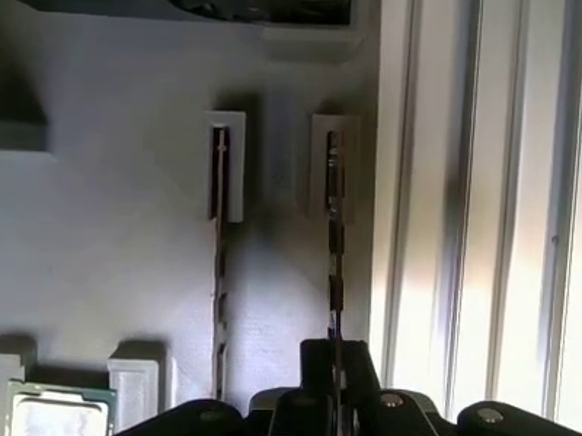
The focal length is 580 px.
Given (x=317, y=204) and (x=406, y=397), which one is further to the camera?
(x=317, y=204)

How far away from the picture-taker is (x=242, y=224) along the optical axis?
203 mm

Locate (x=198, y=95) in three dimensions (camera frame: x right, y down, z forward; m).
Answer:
(-0.032, -0.043, 0.198)

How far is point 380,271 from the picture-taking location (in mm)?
211

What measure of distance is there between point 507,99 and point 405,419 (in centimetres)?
13.5

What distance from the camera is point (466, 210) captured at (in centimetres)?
20.8

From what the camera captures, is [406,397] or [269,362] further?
[269,362]

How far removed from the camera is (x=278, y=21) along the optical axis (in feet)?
0.566

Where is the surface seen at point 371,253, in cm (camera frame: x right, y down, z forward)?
(2.9, 1.2, 20.6)

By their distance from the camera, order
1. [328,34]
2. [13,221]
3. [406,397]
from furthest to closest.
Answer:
[13,221]
[328,34]
[406,397]

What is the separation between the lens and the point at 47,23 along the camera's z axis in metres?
0.195

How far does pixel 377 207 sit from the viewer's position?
20.8cm

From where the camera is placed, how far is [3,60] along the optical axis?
0.197 metres

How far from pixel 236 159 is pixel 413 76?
71 millimetres

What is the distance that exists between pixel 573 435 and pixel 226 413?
6.4 centimetres

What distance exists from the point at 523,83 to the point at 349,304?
0.332 ft

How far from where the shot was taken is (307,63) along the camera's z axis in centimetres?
19.7

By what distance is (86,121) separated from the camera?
0.199 meters

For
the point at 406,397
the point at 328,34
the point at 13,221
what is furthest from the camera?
the point at 13,221

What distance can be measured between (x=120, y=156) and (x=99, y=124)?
0.043 ft

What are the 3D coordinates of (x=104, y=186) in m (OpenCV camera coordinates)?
(-0.065, -0.011, 0.201)

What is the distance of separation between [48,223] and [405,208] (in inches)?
4.99
